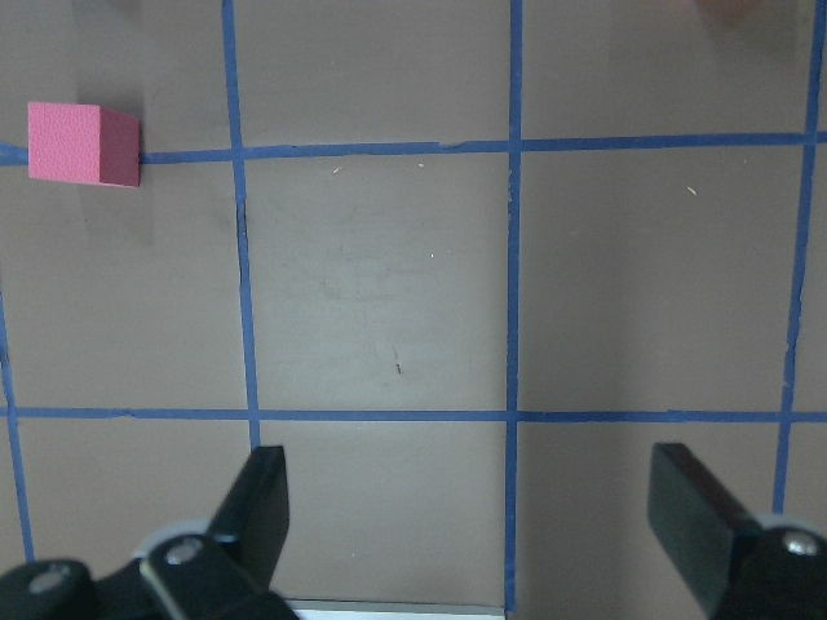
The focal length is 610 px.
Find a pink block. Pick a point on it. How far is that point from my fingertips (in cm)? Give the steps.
Where the fingertips would meet: pixel (467, 454), depth: about 15.9 cm
Pink block: pixel (79, 142), depth: about 47.6 cm
Ahead = object depth - fingertip depth = 47.6 - 15.9 = 31.7 cm
Right of the fingertips: about -28.3 cm
Down from the fingertips: about -16.9 cm
Straight-line distance = sqrt(ahead^2 + right^2 + down^2) = sqrt(31.7^2 + (-28.3)^2 + (-16.9)^2) = 45.7 cm
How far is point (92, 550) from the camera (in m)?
0.60
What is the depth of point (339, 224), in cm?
53.0
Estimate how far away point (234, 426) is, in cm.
56.8
